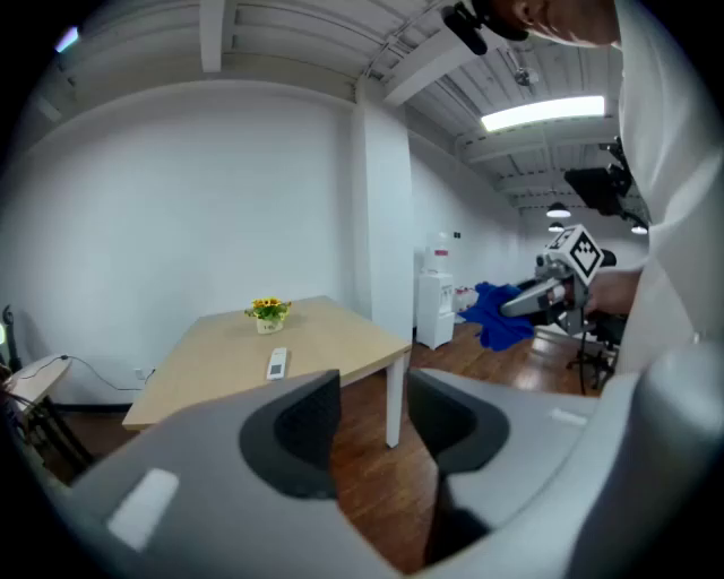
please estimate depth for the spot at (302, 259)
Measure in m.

1.26

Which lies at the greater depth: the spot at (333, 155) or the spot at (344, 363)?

spot at (333, 155)

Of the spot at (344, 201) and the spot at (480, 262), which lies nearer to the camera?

spot at (344, 201)

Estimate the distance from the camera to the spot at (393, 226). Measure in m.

1.36

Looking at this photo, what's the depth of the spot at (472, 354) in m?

1.52

